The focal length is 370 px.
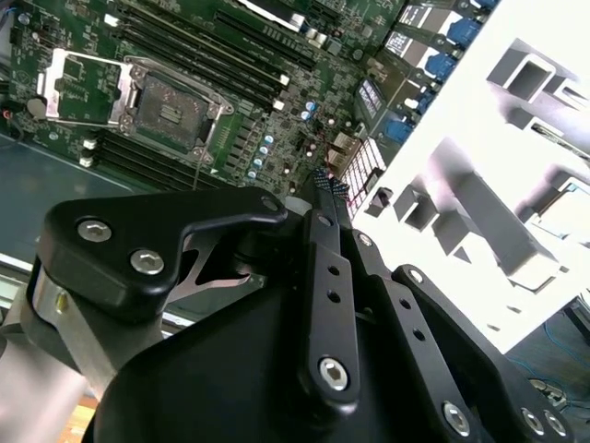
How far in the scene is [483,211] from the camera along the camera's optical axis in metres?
0.338

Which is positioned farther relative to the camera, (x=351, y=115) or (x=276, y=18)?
(x=351, y=115)

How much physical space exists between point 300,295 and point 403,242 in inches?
14.61

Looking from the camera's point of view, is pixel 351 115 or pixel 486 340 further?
pixel 351 115

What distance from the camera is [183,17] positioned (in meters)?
0.297

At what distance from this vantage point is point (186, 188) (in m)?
0.380

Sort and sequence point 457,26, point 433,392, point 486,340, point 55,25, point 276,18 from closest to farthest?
point 433,392 → point 486,340 → point 457,26 → point 276,18 → point 55,25

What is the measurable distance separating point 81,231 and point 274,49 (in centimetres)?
27.7

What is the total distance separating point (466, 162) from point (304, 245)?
32.6 cm

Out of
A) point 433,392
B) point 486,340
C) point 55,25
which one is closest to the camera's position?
point 433,392

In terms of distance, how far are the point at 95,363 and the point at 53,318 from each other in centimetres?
1.9

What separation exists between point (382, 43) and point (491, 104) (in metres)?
0.124

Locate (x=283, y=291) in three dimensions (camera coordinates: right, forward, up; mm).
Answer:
(-2, 89, -17)

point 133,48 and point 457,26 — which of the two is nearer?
point 457,26

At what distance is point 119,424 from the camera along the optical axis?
51 mm

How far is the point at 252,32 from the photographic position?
0.301m

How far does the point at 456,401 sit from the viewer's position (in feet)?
0.227

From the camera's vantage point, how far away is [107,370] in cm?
6.4

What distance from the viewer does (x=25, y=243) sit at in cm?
26.1

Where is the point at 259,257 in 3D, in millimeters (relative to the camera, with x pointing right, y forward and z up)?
(-10, 110, -11)

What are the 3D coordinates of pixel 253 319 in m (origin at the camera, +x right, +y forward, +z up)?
(-0.008, 0.077, -0.021)

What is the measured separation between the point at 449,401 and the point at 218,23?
12.43 inches

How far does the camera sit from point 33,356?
38.5 cm
